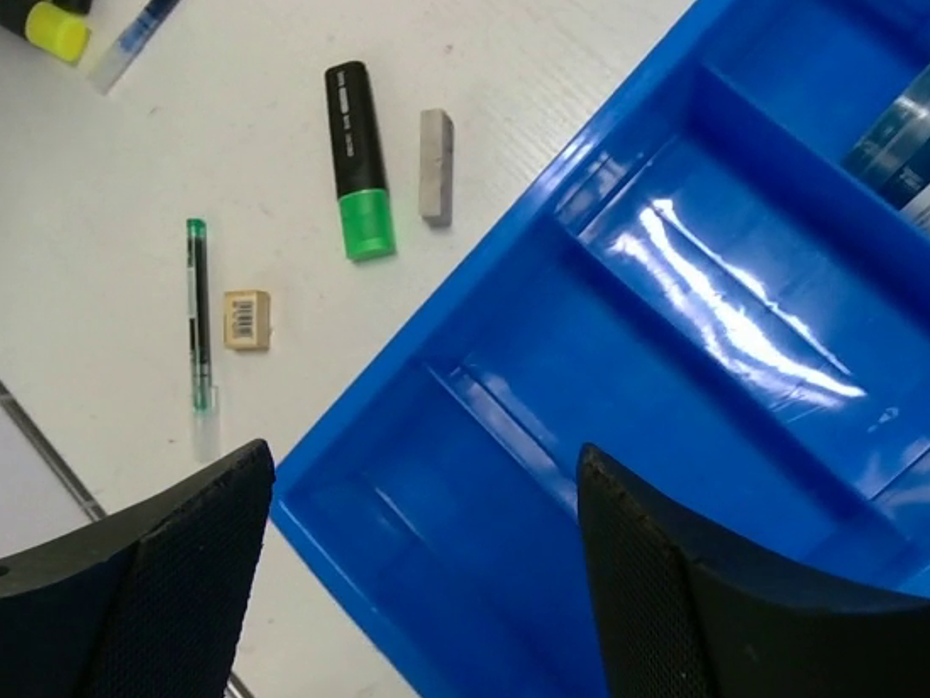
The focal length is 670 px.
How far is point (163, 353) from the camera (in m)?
0.399
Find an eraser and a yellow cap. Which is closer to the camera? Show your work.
Eraser: pixel (437, 127), depth ~ 33.1 cm
Yellow cap: pixel (53, 29), depth ~ 40.3 cm
Compare the depths: 33.1 < 40.3
Closer to the camera: eraser
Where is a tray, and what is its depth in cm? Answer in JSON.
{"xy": [697, 300], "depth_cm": 31.2}
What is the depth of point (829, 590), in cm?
7.0
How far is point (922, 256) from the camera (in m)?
0.246
